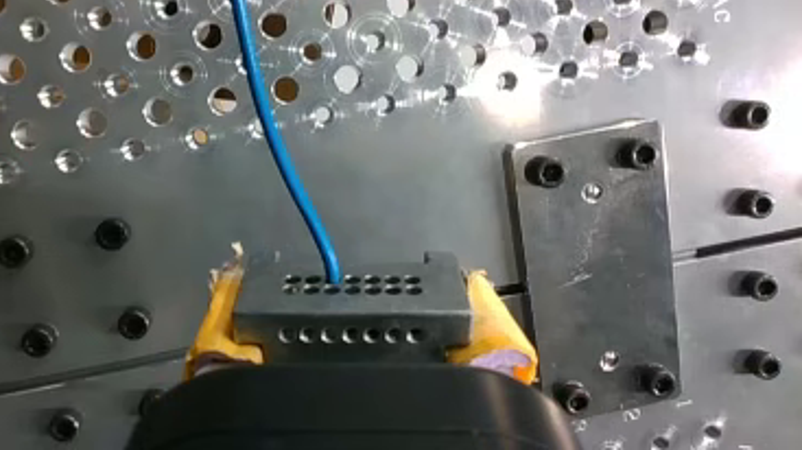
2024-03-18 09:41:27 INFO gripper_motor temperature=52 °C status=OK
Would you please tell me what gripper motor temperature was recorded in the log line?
52 °C
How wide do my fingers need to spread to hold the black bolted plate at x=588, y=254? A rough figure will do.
52 millimeters
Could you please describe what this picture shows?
A gripper with yellow-covered fingers holds a dark grey block with rows of holes, with a blue cable at one of the holes, above a metal surface with many holes and black bolts.
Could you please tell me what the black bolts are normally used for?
Fastening parts together
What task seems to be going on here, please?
A blue cable seems to be being inserted into a hole in a grey block.
